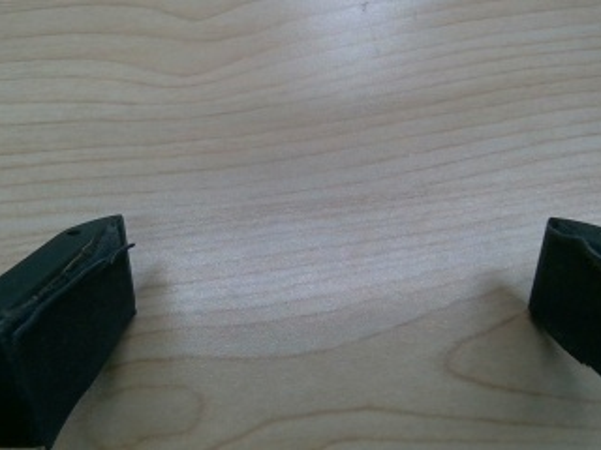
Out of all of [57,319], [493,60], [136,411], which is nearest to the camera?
[57,319]

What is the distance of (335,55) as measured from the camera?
0.150 m

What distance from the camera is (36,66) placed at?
0.479 feet

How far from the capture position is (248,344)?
105mm

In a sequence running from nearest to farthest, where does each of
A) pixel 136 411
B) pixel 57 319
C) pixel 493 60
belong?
pixel 57 319 < pixel 136 411 < pixel 493 60

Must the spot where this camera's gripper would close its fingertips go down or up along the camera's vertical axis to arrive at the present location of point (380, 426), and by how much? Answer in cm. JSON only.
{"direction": "down", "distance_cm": 4.2}

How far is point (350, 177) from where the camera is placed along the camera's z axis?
127mm

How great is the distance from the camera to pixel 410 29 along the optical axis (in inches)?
6.13

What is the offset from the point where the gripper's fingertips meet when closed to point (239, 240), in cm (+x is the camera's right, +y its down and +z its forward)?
(-2.5, -0.2, 0.5)

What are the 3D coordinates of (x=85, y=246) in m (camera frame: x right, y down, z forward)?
(-0.037, 0.004, 0.068)

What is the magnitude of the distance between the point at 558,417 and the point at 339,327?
0.055 meters

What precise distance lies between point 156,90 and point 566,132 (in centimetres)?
13.9

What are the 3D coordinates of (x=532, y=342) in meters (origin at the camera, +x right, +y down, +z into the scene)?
(0.057, 0.029, 0.101)

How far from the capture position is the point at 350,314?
0.109m

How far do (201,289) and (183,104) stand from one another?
6.8 centimetres

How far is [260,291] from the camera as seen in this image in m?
0.111

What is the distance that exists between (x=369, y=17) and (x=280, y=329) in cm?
12.4

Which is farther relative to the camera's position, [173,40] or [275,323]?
[173,40]

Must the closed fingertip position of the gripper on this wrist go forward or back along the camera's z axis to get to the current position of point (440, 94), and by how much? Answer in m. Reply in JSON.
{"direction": "forward", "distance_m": 0.029}

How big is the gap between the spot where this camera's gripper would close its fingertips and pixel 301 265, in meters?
0.009

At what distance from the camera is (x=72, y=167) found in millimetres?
128

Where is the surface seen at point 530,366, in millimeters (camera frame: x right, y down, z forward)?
(57, 35, 102)

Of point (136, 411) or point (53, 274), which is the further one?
point (136, 411)

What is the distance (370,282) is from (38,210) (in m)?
0.102

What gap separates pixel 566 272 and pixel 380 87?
0.090 m

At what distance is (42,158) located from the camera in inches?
5.08

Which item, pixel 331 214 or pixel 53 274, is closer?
pixel 53 274
